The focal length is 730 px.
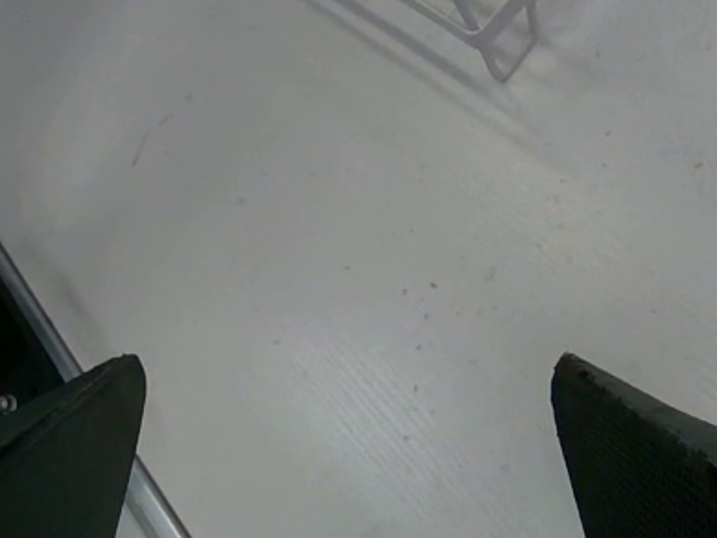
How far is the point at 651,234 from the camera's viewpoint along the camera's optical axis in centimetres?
32.6

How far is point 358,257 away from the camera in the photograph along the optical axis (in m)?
0.39

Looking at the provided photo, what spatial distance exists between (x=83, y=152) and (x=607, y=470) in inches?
18.28

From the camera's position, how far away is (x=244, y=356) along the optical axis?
1.315ft

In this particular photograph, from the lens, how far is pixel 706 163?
32.5cm

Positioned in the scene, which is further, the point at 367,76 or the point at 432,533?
the point at 367,76

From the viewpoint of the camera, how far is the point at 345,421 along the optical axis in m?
0.36

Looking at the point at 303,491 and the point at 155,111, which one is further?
the point at 155,111

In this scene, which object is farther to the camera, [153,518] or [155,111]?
[155,111]

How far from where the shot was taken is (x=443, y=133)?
1.264 ft

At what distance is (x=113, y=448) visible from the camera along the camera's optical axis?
0.425 ft

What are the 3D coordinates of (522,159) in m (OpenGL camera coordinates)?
(0.082, 0.055, -0.363)

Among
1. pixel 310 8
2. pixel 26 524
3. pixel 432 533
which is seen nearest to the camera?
pixel 26 524

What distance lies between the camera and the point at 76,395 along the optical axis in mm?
117

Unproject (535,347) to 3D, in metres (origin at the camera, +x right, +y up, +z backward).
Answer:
(0.081, -0.036, -0.335)

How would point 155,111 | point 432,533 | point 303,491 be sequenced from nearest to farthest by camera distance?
point 432,533 < point 303,491 < point 155,111

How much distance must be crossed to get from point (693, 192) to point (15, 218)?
43.9 cm

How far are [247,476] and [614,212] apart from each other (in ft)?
0.74

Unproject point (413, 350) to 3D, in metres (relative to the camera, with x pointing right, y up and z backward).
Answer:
(0.027, -0.041, -0.360)

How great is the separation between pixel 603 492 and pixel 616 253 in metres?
0.23

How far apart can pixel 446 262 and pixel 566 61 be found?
118 millimetres

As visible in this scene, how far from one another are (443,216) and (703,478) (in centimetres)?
29.2

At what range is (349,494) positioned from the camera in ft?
1.16
